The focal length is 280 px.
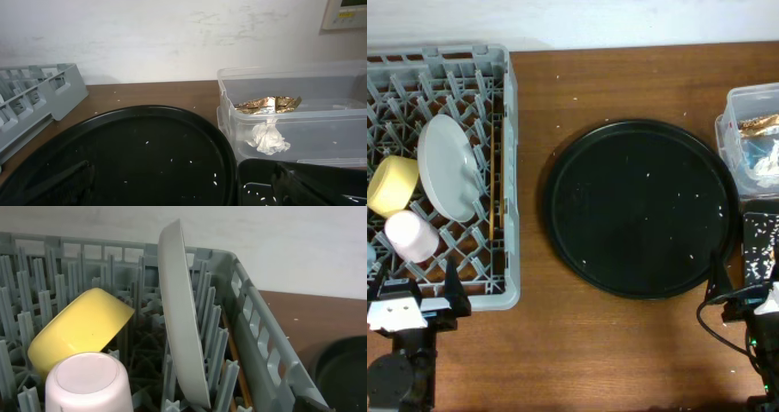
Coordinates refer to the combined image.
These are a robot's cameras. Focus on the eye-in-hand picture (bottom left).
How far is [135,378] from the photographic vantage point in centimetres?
32.5

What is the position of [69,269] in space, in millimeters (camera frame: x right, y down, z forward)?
(-189, -67, 450)

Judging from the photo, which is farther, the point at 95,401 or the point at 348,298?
the point at 348,298

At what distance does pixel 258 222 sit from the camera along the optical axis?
0.576 m

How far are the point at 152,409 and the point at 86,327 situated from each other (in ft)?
0.383

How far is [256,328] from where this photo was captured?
1.154ft

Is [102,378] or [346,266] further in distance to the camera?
[346,266]

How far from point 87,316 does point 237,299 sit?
25.3cm

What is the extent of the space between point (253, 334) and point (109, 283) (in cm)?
28.0

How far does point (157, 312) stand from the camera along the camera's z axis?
488mm

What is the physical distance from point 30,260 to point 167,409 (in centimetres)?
44.8

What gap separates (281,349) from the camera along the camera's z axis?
274 millimetres

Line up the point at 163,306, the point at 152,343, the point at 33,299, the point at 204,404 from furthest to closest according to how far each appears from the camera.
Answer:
the point at 33,299, the point at 152,343, the point at 204,404, the point at 163,306

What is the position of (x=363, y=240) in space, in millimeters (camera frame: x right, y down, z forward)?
(363, -138, 600)

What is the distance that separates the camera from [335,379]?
0.389 m

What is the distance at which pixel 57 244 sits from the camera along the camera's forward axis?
503 millimetres

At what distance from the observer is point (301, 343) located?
465mm

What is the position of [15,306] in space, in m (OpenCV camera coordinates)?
(-0.259, -0.003, 0.408)

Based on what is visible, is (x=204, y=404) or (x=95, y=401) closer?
(x=95, y=401)

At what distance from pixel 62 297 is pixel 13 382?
174mm

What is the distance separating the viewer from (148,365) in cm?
34.4

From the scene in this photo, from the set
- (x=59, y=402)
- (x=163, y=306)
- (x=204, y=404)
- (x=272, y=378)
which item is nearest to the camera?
(x=59, y=402)

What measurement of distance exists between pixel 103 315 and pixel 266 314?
0.182 m
